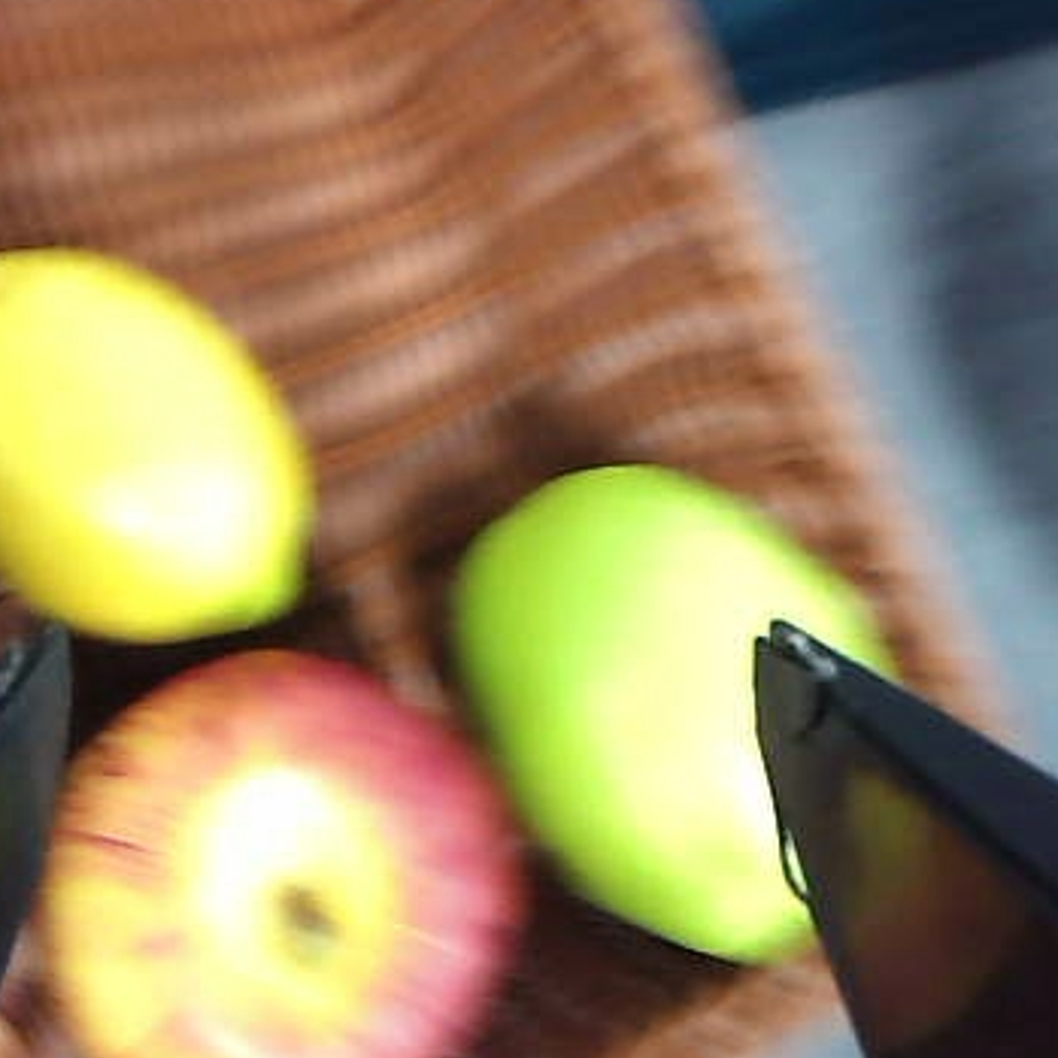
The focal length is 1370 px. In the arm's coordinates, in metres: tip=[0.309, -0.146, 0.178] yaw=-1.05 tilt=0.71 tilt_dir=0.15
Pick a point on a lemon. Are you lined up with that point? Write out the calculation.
Lemon: at (101, 444)
Where the gripper would land if it went straight down: (238, 762)
Gap right in the picture ≈ -0.022 m
Gap up in the picture ≈ 0.052 m
Picture right, in the arm's axes = (cos(yaw), sin(yaw)) = (cos(-1.05), sin(-1.05)) = (0.498, -0.867)
Picture up, in the arm's axes = (-sin(yaw), cos(yaw)) = (0.867, 0.498)
Move = gap right × picture right + gap up × picture up = -0.022 × (0.498, -0.867) + 0.052 × (0.867, 0.498) = (0.034, 0.045) m
Target = tip + move = (0.309, -0.146) + (0.034, 0.045) = (0.343, -0.101) m
Length of the move = √(0.034² + 0.045²) = 0.056 m
Lined up (within 0.02 m)? 0.056 ≥ 0.02, so no
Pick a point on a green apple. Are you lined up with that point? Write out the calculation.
Green apple: at (635, 692)
Where the gripper would land if it went straight down: (238, 762)
Gap right in the picture ≈ 0.067 m
Gap up in the picture ≈ 0.012 m
Picture right, in the arm's axes = (cos(yaw), sin(yaw)) = (cos(-1.05), sin(-1.05)) = (0.498, -0.867)
Picture up, in the arm's axes = (-sin(yaw), cos(yaw)) = (0.867, 0.498)
Move = gap right × picture right + gap up × picture up = 0.067 × (0.498, -0.867) + 0.012 × (0.867, 0.498) = (0.044, -0.052) m
Target = tip + move = (0.309, -0.146) + (0.044, -0.052) = (0.353, -0.198) m
Length of the move = √(0.044² + (-0.052)²) = 0.068 m
Lined up (within 0.02 m)? 0.068 ≥ 0.02, so no
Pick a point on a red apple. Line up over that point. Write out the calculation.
Red apple: at (283, 880)
Where the gripper would land if it went straight down: (238, 762)
Gap right in the picture ≈ 0.008 m
Gap up in the picture ≈ -0.017 m
Picture right, in the arm's axes = (cos(yaw), sin(yaw)) = (cos(-1.05), sin(-1.05)) = (0.498, -0.867)
Picture up, in the arm's axes = (-sin(yaw), cos(yaw)) = (0.867, 0.498)
Move = gap right × picture right + gap up × picture up = 0.008 × (0.498, -0.867) + (-0.017) × (0.867, 0.498) = (-0.011, -0.015) m
Target = tip + move = (0.309, -0.146) + (-0.011, -0.015) = (0.298, -0.161) m
Length of the move = √((-0.011)² + (-0.015)²) = 0.019 m
Lined up to begin with (within 0.02 m)? 0.019 < 0.02, so yes
